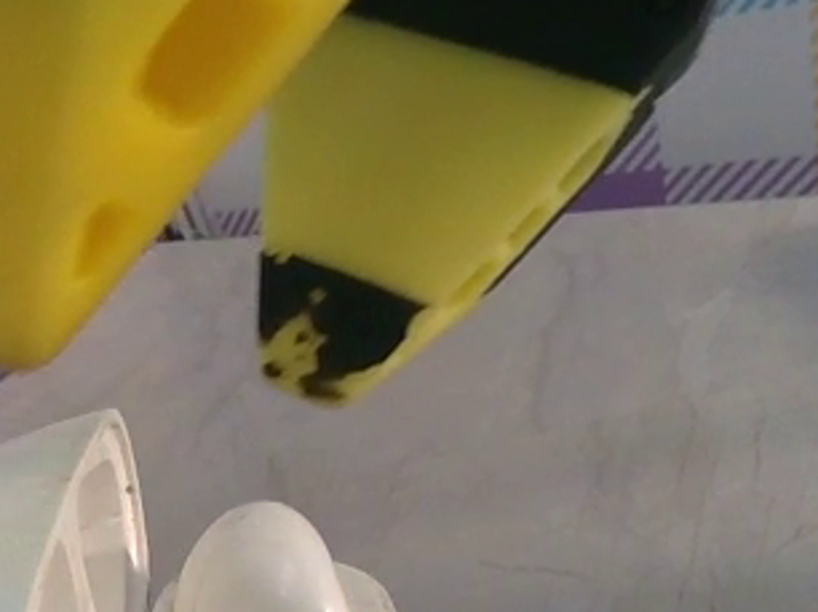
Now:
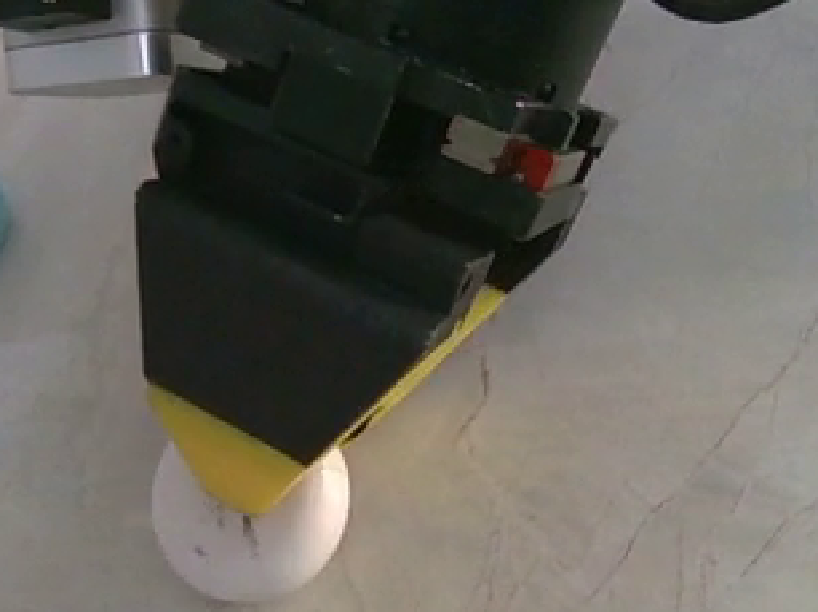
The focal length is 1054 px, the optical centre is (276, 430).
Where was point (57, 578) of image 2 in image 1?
out of view
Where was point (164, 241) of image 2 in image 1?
moved
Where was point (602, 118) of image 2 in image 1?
moved
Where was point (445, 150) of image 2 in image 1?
moved
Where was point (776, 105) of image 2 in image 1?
out of view
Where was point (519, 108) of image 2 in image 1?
moved
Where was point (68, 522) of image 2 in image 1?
out of view
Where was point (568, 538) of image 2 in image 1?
out of view
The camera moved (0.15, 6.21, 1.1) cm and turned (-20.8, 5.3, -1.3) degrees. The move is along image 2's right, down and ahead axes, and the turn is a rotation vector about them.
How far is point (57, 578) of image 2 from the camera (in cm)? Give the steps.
Match in image 1: out of view, so can't triangulate
Estimated depth ≈ 27.2 cm
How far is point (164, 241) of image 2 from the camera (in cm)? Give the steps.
Match in image 1: it moved, so can't triangulate
Estimated depth ≈ 18.5 cm
